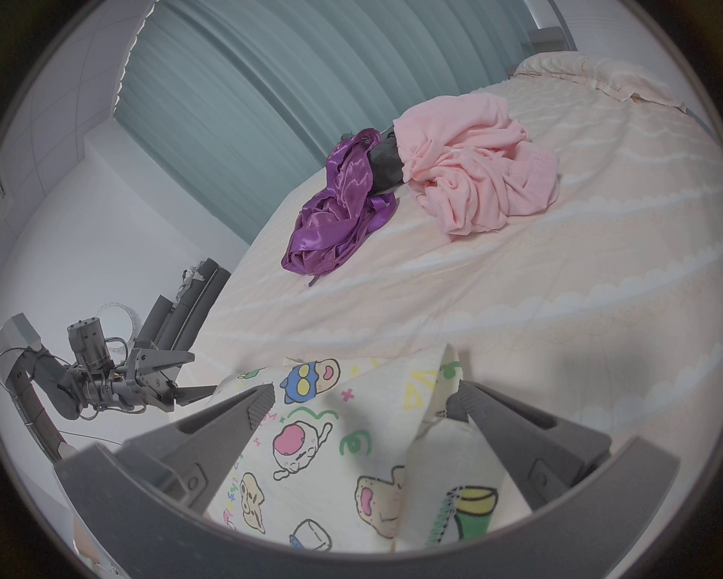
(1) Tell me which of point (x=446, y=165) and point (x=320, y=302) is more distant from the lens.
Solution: point (x=320, y=302)
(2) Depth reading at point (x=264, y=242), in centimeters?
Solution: 73.2 cm
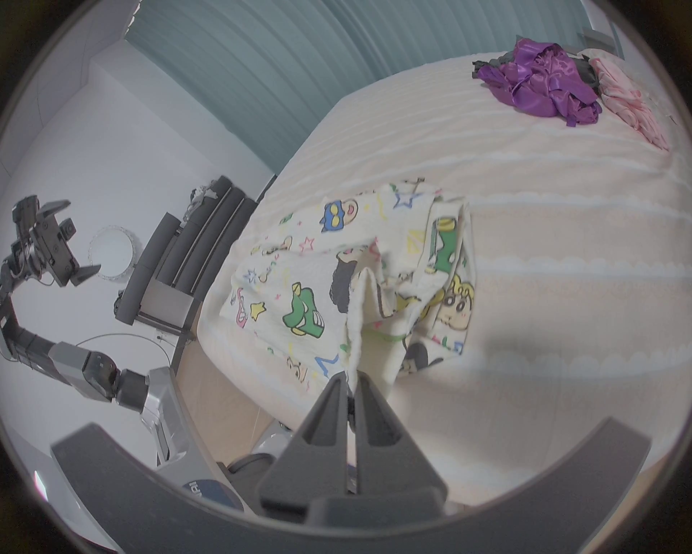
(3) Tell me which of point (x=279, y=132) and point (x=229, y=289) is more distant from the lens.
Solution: point (x=279, y=132)
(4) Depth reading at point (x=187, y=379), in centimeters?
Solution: 126.2 cm
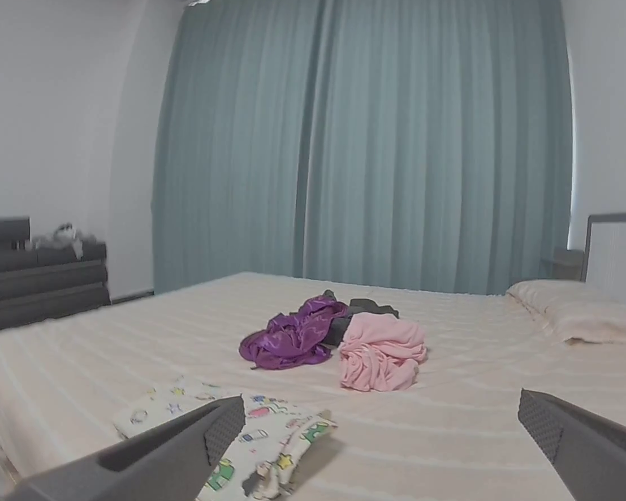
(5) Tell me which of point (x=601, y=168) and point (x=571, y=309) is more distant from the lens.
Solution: point (x=601, y=168)
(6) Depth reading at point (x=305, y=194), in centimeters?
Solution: 202.2 cm
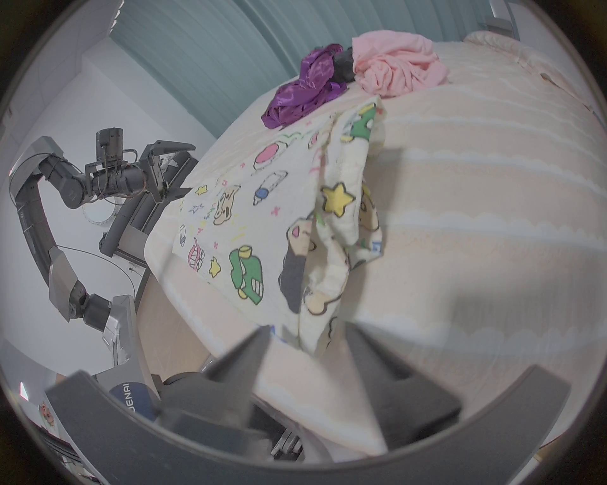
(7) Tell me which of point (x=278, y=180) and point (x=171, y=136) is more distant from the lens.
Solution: point (x=171, y=136)
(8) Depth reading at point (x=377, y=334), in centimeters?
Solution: 8.7 cm
